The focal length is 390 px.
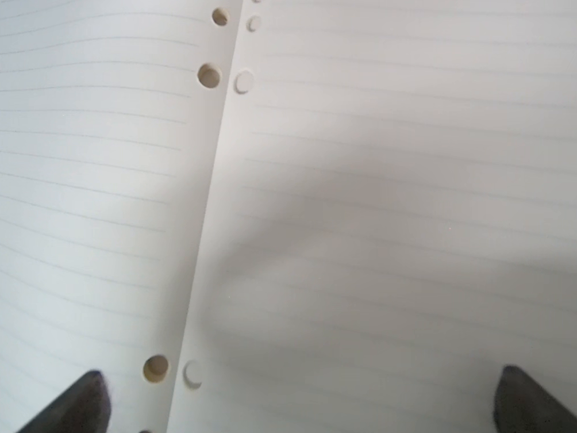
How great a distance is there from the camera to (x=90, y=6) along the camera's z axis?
150 millimetres

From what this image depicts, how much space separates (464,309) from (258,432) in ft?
0.227

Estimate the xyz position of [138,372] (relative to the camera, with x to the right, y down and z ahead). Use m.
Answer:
(-0.048, 0.046, 0.134)

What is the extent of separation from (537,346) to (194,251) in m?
0.102

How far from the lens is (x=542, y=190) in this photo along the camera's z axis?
98mm

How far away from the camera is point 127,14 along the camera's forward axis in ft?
0.457

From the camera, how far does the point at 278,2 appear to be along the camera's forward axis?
0.127m

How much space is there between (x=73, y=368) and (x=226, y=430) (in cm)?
5.7

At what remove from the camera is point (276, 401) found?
0.400 feet

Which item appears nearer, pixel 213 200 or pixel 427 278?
pixel 427 278

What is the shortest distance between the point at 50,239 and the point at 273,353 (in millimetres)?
92

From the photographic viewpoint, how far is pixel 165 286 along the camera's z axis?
0.439 ft

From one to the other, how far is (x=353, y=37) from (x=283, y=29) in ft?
0.081

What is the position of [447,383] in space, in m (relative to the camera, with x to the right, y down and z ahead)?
(0.042, 0.040, 0.105)

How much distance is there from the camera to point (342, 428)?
0.375ft

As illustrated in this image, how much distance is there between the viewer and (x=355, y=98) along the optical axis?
0.116m

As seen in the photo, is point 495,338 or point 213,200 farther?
point 213,200

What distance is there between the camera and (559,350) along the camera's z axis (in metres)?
0.096

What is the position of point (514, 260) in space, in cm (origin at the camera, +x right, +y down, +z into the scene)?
(5.9, 1.0, 10.0)
